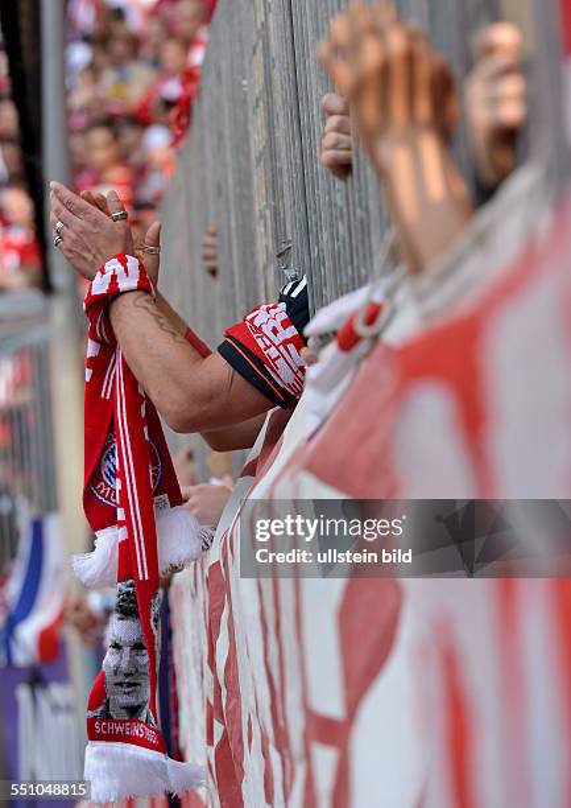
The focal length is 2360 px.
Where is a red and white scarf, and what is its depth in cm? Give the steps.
Location: (131, 556)
Edge pixels: (119, 255), (139, 794)
Apparent size = √((139 − 119)² + (794 − 255)²) = 539 px
Actual size ≈ 78.0 cm
Depth = focal length × actual size / apparent size = 2360 × 78.0 / 539 = 341.5 cm
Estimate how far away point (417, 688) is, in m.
2.430
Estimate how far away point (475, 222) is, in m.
2.356
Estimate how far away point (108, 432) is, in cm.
344.2
